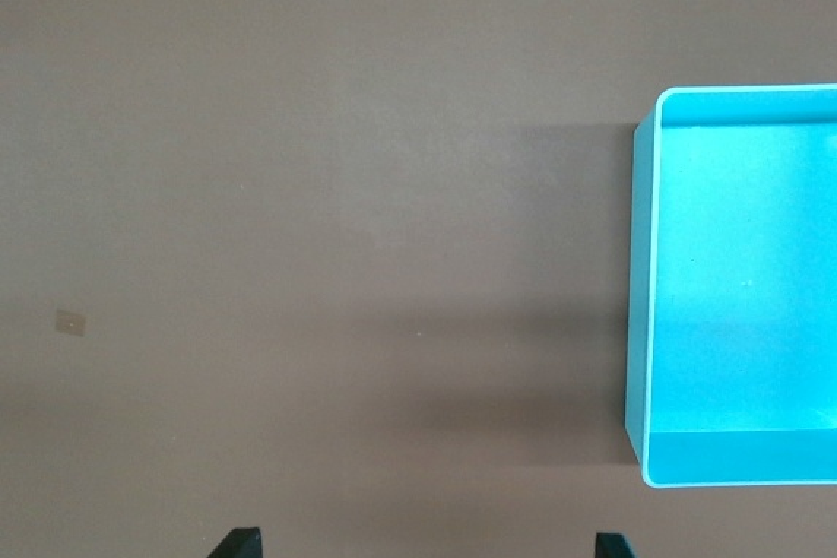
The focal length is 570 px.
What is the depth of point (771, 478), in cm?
47.7
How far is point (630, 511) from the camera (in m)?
0.592
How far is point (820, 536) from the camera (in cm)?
59.4
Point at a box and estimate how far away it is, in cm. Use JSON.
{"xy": [643, 282], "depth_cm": 47.9}
